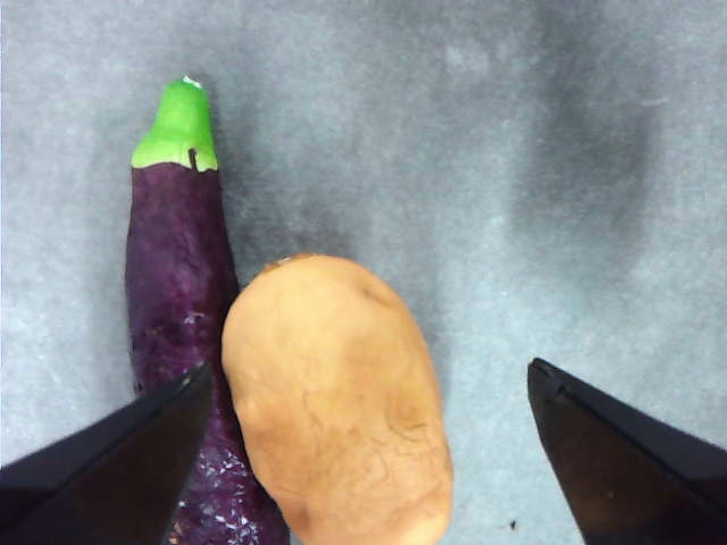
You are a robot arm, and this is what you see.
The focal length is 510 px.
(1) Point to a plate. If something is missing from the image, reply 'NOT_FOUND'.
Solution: NOT_FOUND
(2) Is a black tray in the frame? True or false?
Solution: false
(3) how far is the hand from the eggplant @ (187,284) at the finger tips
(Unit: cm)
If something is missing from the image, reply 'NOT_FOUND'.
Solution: The fingertips are 6.4cm from the eggplant @ (187,284).
